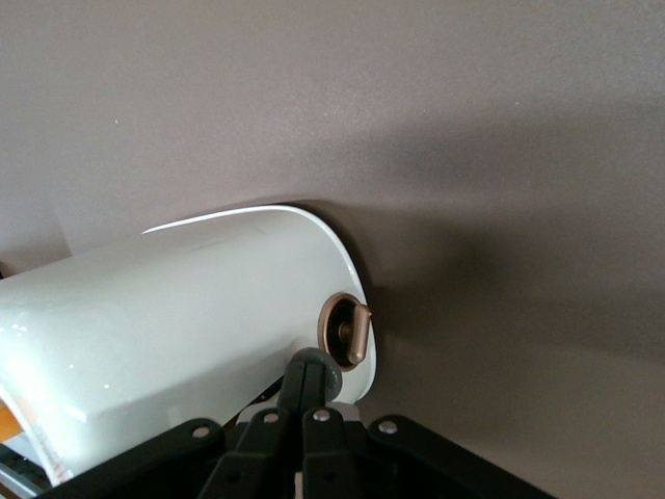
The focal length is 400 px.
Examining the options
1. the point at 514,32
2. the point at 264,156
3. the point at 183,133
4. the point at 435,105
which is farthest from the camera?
the point at 183,133

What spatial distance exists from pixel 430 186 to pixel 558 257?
6.6 centimetres

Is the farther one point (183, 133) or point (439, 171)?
point (183, 133)

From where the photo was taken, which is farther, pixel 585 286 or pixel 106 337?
pixel 585 286

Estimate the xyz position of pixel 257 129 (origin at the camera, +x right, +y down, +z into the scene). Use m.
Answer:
(-0.049, -0.075, 0.246)

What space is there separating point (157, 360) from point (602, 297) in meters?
0.181

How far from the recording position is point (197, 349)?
0.473 ft

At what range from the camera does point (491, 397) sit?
0.710 ft

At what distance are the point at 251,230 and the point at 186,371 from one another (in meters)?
0.082

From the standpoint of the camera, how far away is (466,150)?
185 mm

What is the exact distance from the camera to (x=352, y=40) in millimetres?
198

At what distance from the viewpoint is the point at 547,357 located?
194 mm

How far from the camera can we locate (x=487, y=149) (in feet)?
0.590

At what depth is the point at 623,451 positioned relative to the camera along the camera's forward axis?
188 mm

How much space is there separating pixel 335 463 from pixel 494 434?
0.173 m

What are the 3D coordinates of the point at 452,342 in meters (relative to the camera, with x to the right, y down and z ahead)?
(0.063, 0.050, 0.219)

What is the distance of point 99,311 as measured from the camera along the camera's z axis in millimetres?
136

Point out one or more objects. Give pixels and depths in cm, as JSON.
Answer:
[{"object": "toaster button", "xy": [334, 381], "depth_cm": 15.8}]
